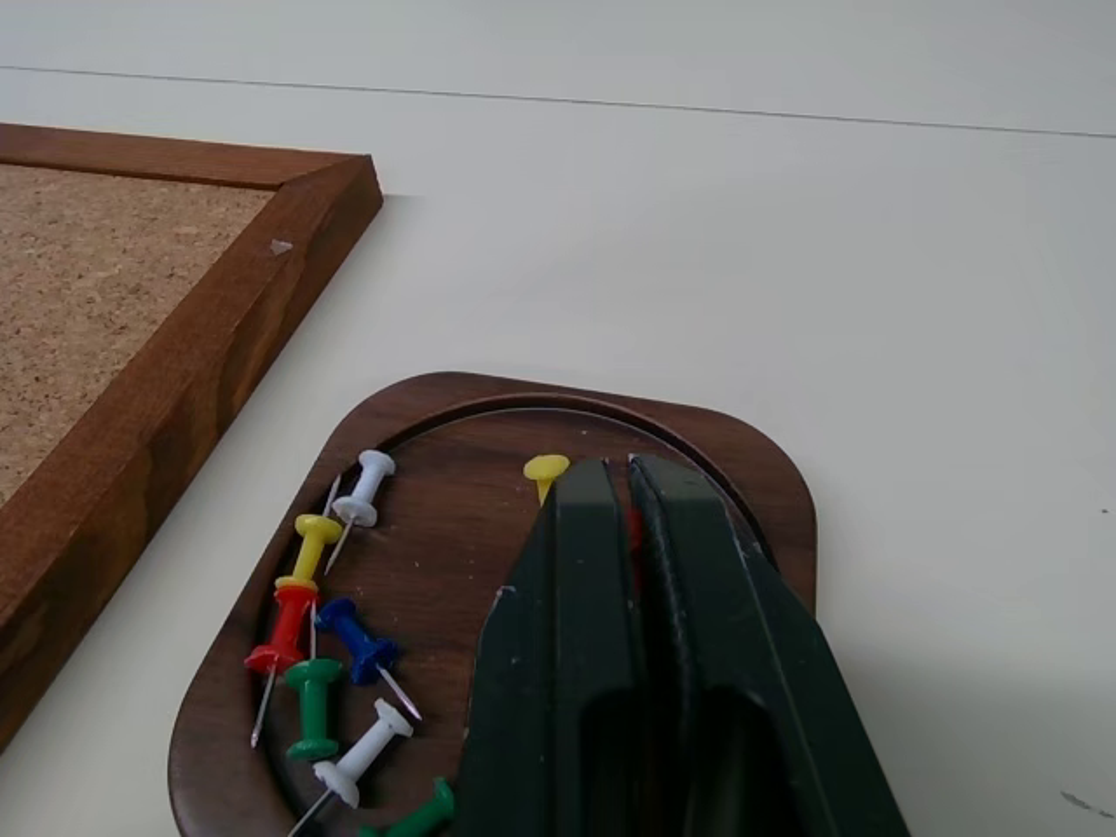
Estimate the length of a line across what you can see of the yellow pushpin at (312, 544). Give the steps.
Real span ≈ 1.3 cm
Opposite edges: (299, 584), (322, 517)
Span in pixels = √((322 - 299)² + (584 - 517)²) = 71 px
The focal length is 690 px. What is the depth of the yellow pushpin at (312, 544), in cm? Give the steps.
Distance = focal length · real span / span in pixels = 690 · 1.3 / 71 = 12.6 cm
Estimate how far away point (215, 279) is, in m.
0.16
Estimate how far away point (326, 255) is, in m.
0.18
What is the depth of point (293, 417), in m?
0.16
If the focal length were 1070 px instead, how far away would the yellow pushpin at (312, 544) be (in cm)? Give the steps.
Distance = focal length · real span / span in pixels = 1070 · 1.3 / 71 = 19.6 cm
